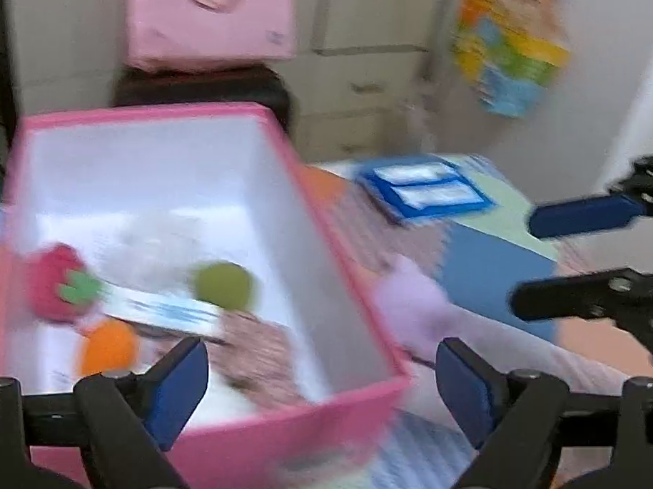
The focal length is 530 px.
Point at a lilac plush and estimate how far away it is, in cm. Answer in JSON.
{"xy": [414, 304], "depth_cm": 40.6}
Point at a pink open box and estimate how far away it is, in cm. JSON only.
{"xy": [240, 447], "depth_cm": 23.5}
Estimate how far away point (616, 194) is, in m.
0.221
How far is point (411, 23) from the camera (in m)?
1.329
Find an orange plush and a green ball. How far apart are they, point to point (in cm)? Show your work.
Orange plush: pixel (111, 347), depth ≈ 32.0 cm
Green ball: pixel (227, 284), depth ≈ 39.0 cm
Offset across the image ≈ 7.5 cm
Depth offset = 39.0 - 32.0 = 7.0 cm
Distance = √(offset across the image² + depth offset²) = √(7.5² + 7.0²) = 10.3 cm
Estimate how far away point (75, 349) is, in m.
0.351
